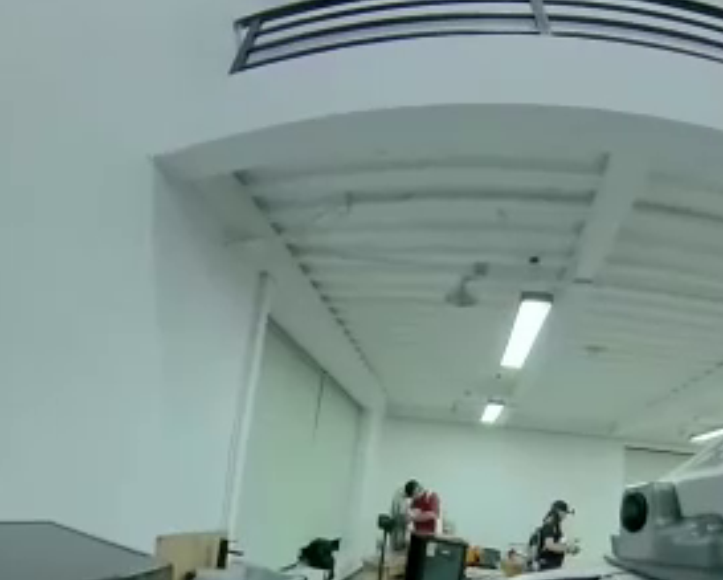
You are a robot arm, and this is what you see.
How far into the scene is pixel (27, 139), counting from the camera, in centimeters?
About 115.4 centimeters from the camera.
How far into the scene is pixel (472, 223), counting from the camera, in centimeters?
About 237.1 centimeters from the camera.
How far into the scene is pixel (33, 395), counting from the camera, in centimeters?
About 106.6 centimeters from the camera.
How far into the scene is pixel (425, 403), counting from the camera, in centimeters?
About 544.6 centimeters from the camera.
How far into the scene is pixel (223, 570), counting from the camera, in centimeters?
About 169.0 centimeters from the camera.
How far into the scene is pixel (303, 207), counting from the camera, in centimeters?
About 248.0 centimeters from the camera.
